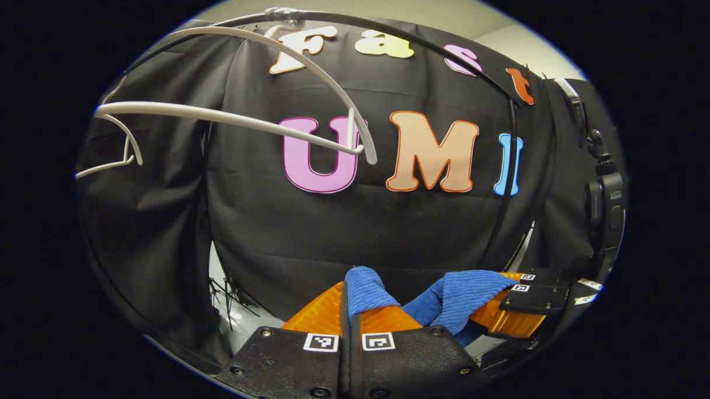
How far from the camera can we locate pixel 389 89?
51.0 cm

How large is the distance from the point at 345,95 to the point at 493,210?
691 millimetres

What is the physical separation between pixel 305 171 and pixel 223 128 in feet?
1.311

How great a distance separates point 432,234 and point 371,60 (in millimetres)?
756

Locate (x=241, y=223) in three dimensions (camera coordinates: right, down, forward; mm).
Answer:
(-454, 107, 643)

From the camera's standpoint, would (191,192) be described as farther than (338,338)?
Yes

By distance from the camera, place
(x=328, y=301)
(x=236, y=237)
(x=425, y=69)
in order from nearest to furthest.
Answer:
(x=328, y=301), (x=425, y=69), (x=236, y=237)

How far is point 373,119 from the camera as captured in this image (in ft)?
1.753

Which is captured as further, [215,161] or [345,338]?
[215,161]

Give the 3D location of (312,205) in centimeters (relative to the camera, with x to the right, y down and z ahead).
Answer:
(-14.6, 2.1, 62.3)

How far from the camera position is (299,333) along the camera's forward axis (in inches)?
2.36

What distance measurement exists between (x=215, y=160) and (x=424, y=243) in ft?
2.878

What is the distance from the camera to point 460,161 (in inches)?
21.58

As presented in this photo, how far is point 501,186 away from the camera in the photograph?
0.547 m

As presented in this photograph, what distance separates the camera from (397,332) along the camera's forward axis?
0.204 feet

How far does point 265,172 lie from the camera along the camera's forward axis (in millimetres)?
604

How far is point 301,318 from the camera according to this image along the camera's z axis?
81mm
